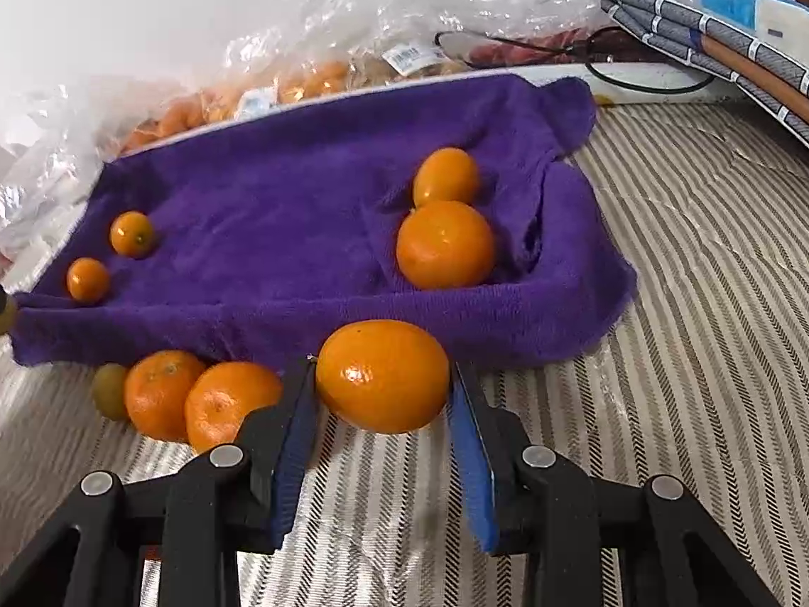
(1) For my lab report, what is the width of the orange at (379, 374)?
Solution: Roughly 3.5cm.
(2) Given the striped bedcover at (742, 236) and the orange at (379, 374), return the one closer to the camera.
Solution: The closer one is the orange.
(3) Depth reading at the purple towel at (276, 217)?
Solution: It's 26.8cm away.
